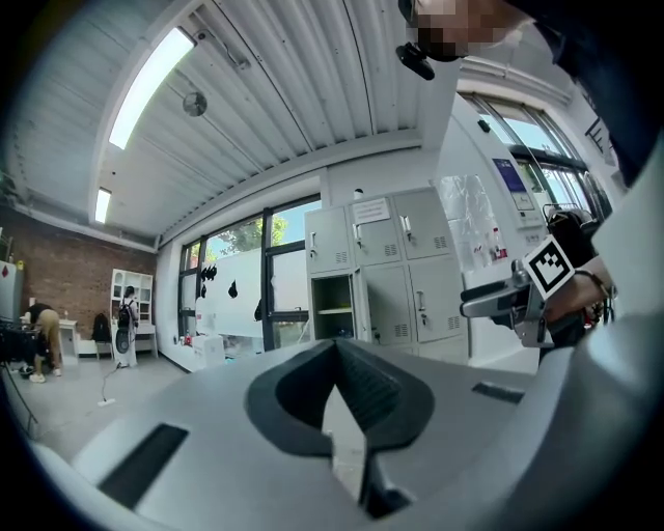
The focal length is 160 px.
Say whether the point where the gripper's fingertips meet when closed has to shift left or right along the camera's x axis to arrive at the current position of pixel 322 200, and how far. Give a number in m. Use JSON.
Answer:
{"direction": "left", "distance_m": 0.124}

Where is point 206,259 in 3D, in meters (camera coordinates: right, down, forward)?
(-2.403, -0.087, 2.516)

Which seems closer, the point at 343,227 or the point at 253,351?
the point at 343,227

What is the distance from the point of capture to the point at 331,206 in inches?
40.20

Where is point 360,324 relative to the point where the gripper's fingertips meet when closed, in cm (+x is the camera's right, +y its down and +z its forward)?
(13.7, 26.5, 68.7)

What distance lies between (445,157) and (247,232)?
2.844m

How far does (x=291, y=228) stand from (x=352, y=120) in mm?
1475

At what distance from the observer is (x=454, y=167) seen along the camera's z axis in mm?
1242

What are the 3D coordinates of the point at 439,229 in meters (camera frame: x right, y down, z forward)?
(0.615, -0.201, 0.798)

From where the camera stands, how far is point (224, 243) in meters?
2.422

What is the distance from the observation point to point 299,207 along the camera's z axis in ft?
6.810

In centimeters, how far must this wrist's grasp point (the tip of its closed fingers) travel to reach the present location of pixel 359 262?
80.5

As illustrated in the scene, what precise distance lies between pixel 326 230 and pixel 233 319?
6.765 ft

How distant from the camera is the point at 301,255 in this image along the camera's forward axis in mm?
1874

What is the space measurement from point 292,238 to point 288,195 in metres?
0.572

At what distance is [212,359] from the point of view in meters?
1.379

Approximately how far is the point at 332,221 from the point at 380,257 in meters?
0.386

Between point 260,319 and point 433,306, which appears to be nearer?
point 433,306

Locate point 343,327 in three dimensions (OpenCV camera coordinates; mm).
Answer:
(87, 516, 1230)

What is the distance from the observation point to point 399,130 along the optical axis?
1.347m

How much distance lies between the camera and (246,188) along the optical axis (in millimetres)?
1823

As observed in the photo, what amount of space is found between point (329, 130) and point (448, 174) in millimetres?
1313

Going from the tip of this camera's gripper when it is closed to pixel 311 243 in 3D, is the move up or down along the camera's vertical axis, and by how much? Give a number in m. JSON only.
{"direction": "up", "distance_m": 0.193}

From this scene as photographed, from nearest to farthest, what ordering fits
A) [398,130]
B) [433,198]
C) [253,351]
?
[433,198] → [398,130] → [253,351]

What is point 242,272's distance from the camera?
2130mm

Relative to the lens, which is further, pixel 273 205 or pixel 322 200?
pixel 273 205

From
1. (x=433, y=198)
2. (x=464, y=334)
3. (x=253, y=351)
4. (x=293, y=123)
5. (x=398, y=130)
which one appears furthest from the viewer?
(x=253, y=351)
